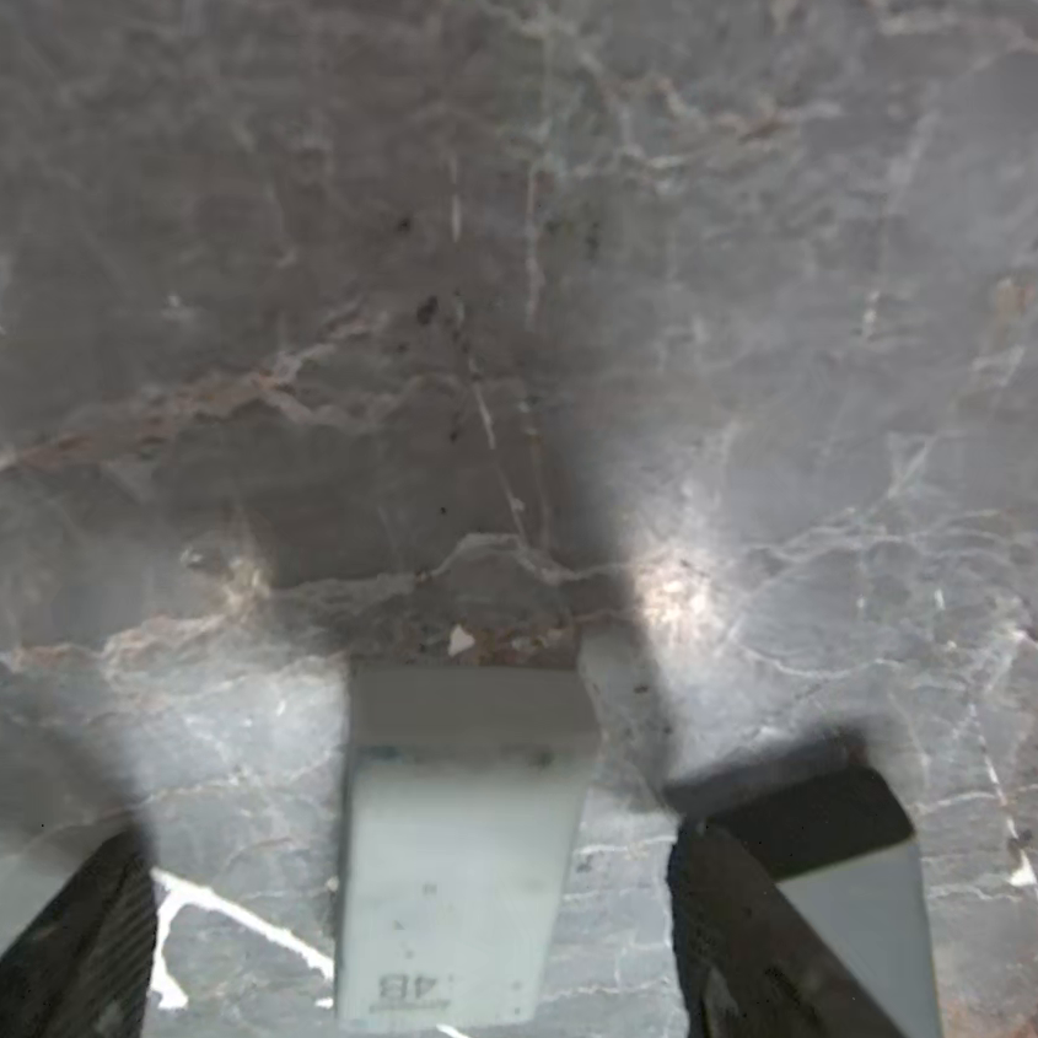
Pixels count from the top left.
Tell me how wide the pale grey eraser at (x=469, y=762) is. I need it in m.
0.024

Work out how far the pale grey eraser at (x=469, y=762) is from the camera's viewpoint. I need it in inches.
3.2

